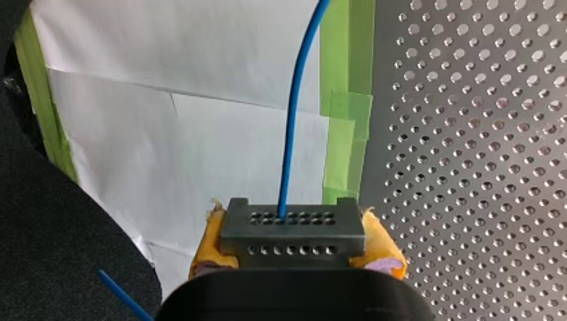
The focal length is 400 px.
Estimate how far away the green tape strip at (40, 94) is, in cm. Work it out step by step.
Actual size ≈ 20.5 cm
Endpoints: (21, 25), (63, 172)
Size in pixels = √((63 - 21)² + (172 - 25)²) = 153 px
Distance = focal length × actual size / size in pixels = 400 × 20.5 / 153 = 53.6 cm
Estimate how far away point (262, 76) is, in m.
0.42
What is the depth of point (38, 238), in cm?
52.9
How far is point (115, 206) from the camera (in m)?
0.61
